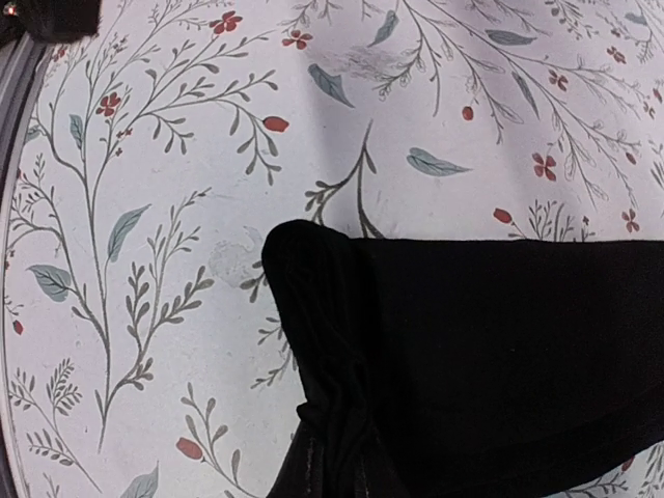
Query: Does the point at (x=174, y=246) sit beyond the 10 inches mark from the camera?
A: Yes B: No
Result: B: No
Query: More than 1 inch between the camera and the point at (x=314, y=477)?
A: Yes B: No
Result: A: Yes
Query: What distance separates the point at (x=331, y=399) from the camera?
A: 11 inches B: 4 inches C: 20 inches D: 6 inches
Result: B: 4 inches
